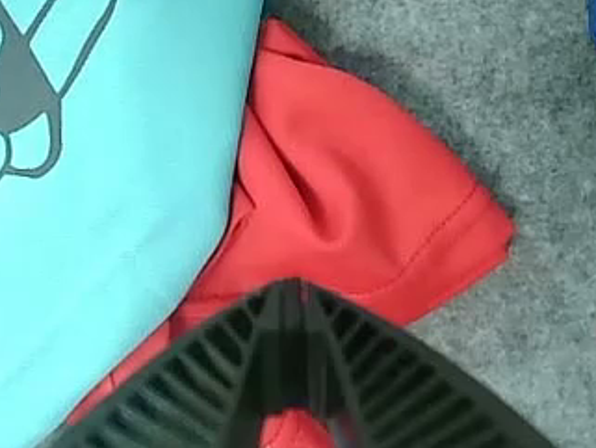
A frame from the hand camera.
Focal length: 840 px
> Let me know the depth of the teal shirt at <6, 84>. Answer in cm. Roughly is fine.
It's about 26 centimetres away.
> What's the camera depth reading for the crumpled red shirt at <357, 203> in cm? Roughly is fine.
24 centimetres from the camera.
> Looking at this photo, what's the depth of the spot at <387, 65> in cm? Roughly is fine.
Its depth is about 28 centimetres.
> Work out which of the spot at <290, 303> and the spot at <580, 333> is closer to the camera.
The spot at <290, 303>, by the look of it.
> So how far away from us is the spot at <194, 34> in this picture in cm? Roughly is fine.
I'd estimate 24 centimetres.
